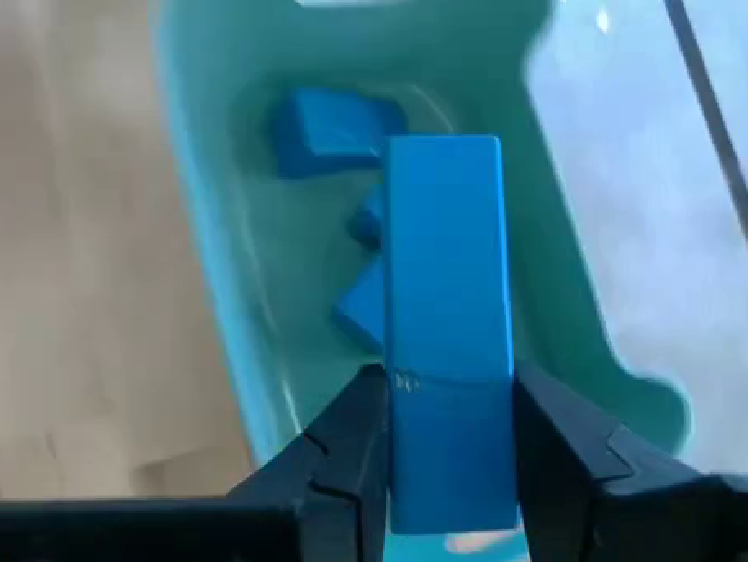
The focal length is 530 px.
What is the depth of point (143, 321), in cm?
21.5
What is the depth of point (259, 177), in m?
0.236
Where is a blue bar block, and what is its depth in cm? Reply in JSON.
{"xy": [450, 349], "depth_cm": 9.6}
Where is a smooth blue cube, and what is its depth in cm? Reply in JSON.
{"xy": [359, 308], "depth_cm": 22.2}
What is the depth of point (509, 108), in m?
0.245
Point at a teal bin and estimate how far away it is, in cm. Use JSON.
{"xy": [428, 54], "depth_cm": 23.7}
